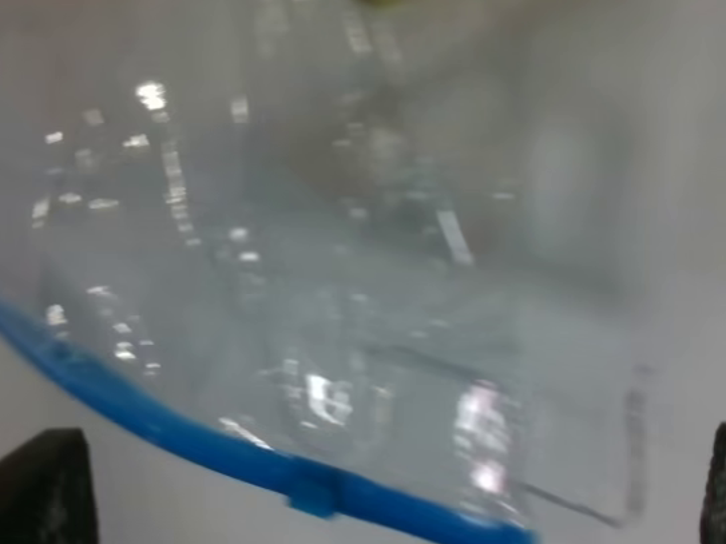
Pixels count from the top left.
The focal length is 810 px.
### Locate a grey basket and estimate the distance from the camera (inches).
not in this picture

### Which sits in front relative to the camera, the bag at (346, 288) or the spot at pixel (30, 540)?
spot at pixel (30, 540)

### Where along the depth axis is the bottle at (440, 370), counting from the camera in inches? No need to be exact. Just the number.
not in frame

